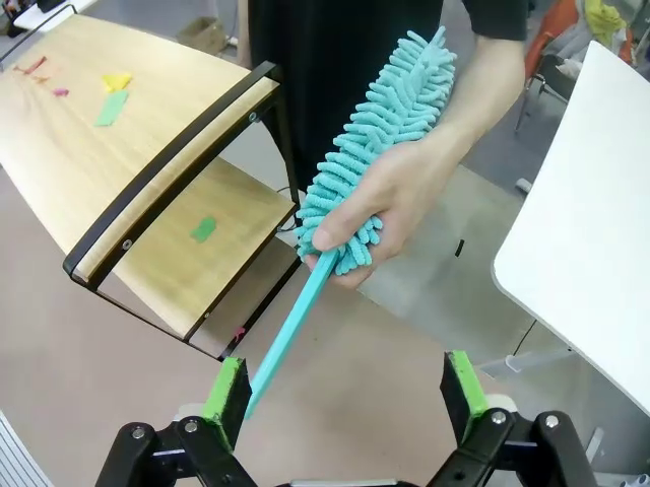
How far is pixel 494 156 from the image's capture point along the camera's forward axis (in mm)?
1576

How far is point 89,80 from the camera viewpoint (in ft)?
1.031

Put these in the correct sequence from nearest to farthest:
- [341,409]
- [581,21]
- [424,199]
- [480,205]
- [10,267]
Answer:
[424,199], [341,409], [10,267], [581,21], [480,205]

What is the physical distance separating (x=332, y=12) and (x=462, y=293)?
118.1 cm

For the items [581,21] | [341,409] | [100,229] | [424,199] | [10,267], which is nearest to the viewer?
[100,229]

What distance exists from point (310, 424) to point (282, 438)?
0.044 meters

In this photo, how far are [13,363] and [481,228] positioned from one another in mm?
1620

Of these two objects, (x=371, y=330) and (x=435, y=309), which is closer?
(x=371, y=330)

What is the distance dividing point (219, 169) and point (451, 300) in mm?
1130

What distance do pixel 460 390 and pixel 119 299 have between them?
0.615m

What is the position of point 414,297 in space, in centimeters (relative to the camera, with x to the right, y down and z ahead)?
(38.3, 16.8, 136.7)

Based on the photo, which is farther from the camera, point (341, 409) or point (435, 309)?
point (435, 309)

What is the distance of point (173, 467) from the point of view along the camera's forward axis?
0.306 feet

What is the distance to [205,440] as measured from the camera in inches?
3.62

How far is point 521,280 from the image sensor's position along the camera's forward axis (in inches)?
19.59

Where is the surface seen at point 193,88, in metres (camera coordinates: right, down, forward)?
(-0.105, -0.143, 0.289)

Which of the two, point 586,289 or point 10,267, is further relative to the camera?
point 10,267

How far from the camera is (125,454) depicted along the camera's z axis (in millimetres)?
84

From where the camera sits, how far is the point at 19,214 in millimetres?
709

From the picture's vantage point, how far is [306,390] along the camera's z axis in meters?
0.495

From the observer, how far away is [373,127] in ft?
0.955

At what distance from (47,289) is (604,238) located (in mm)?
1065

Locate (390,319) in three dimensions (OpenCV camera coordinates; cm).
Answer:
(11.0, 9.4, 52.1)
